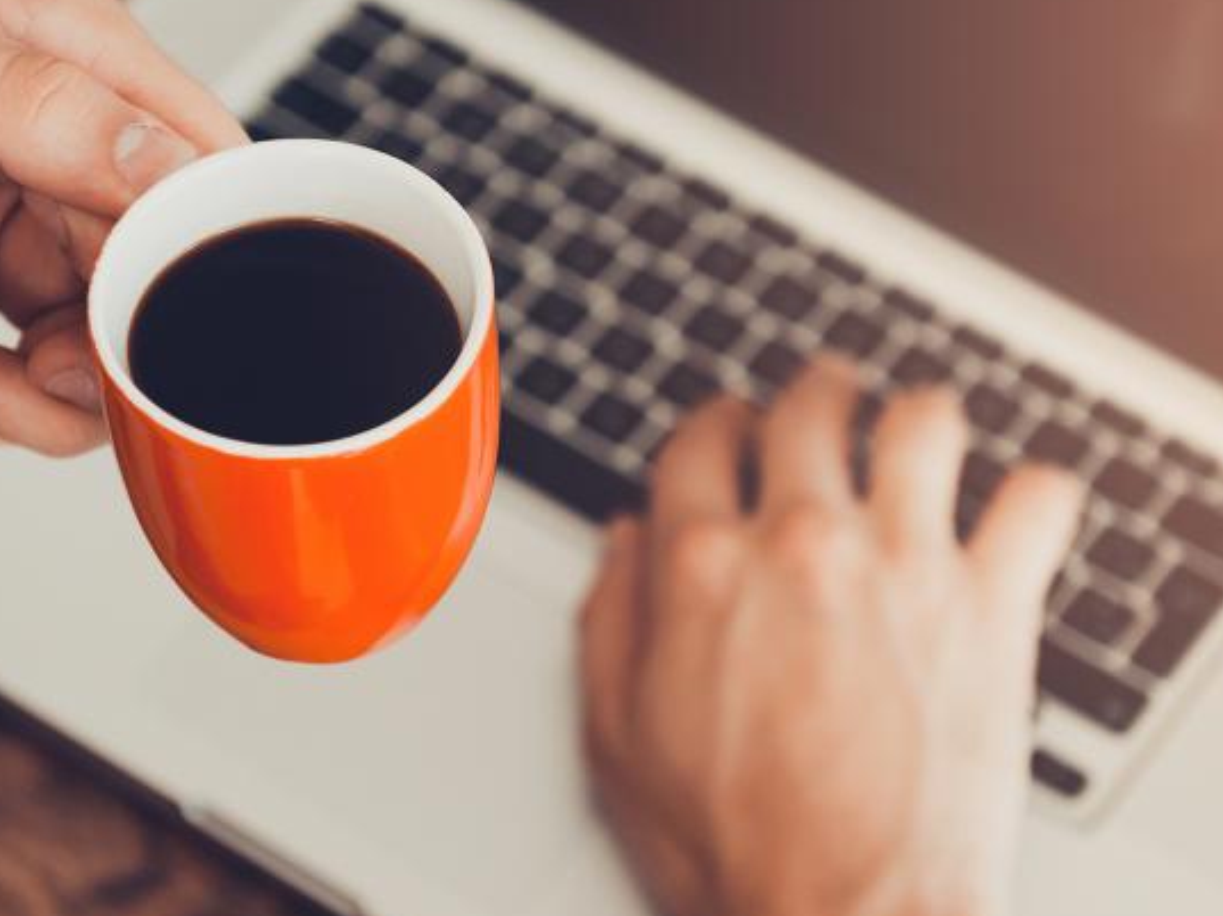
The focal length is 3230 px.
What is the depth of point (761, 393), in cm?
80.1
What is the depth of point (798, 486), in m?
0.789
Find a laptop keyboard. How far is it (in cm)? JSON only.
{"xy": [750, 322], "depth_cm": 80.9}
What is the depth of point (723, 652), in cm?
77.2
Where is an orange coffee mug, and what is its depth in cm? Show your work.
Position in the image: (329, 495)
Endpoints: (278, 140), (333, 659)
Apparent size = √((333 - 278)² + (659 - 140)²) = 522 px
Physical size ≈ 9.6 cm
Depth = focal length × physical size / apparent size = 3230 × 9.6 / 522 = 59.4 cm
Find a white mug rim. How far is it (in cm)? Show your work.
Position in the image: (269, 158)
Endpoints: (87, 304), (493, 281)
Apparent size = √((493 - 87)² + (304 - 281)²) = 407 px
Physical size ≈ 7.3 cm
Depth = focal length × physical size / apparent size = 3230 × 7.3 / 407 = 57.9 cm
